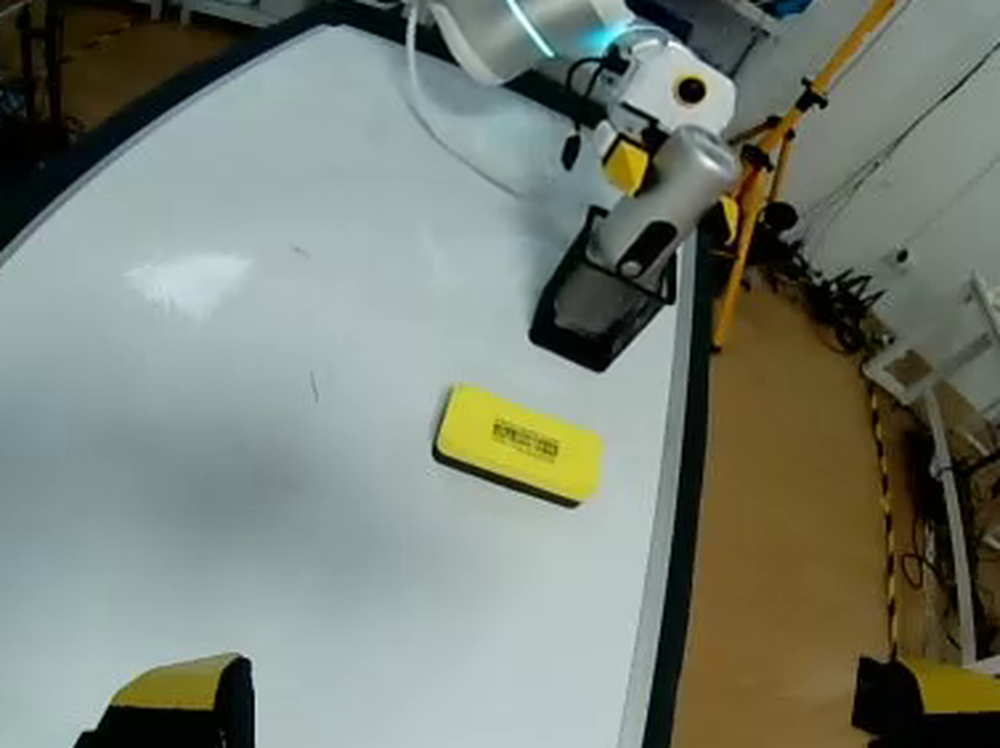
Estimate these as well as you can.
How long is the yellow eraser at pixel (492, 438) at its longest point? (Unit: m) 0.108 m
